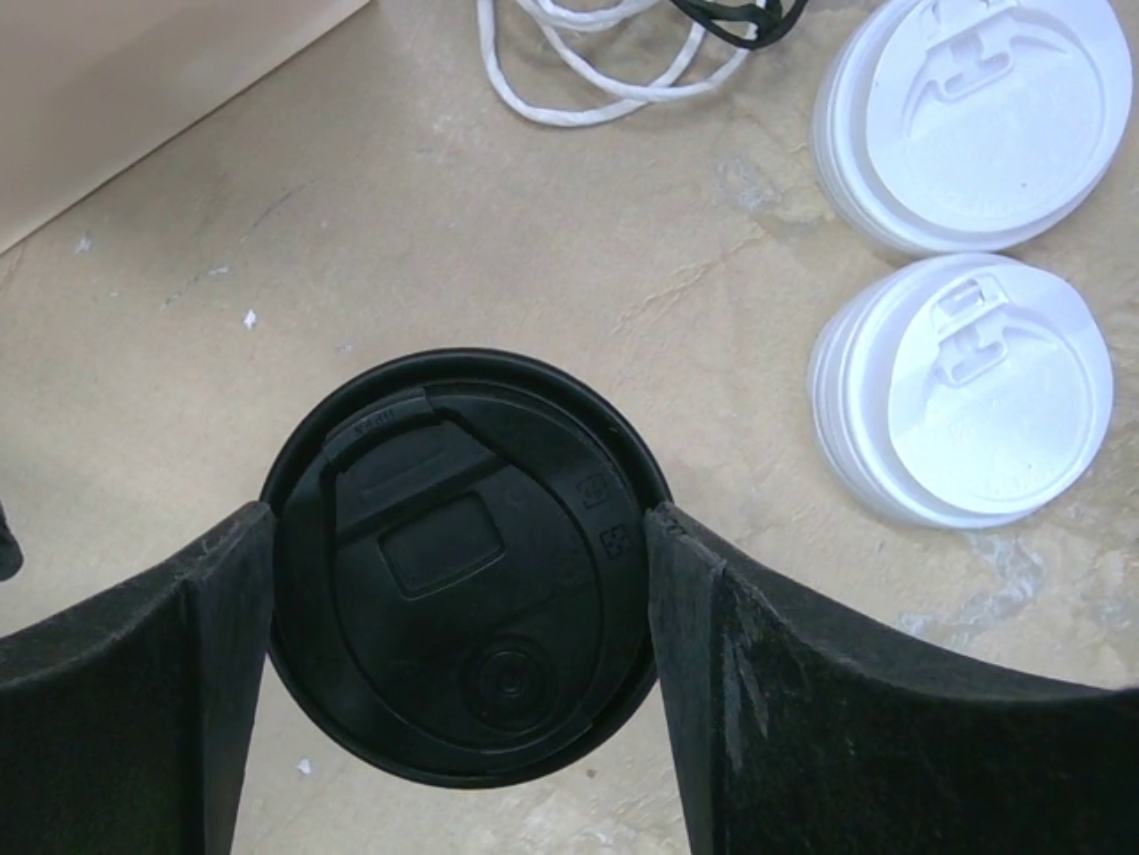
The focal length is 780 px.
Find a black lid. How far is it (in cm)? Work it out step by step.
Pixel: (463, 488)
Edges: (466, 351), (466, 786)
Span in pixels = 786 - 351 = 435 px
Real span: about 8.4 cm
Depth = focal length * real span / span in pixels = 780 * 8.4 / 435 = 15.1 cm
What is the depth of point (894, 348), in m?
0.23
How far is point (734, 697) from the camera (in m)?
0.10
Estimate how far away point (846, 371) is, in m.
0.25
